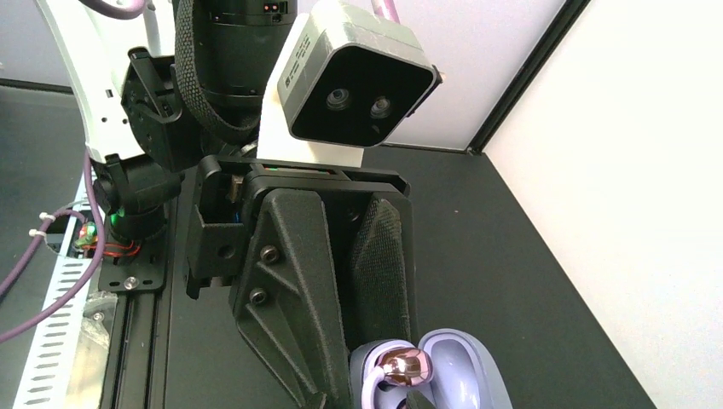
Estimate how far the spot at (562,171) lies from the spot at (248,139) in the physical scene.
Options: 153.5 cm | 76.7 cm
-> 76.7 cm
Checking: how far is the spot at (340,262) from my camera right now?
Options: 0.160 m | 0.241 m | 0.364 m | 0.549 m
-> 0.160 m
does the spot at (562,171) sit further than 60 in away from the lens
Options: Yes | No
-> No
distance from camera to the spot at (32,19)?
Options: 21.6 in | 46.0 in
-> 21.6 in
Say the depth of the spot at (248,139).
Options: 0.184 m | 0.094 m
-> 0.184 m
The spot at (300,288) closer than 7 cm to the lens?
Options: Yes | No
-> No
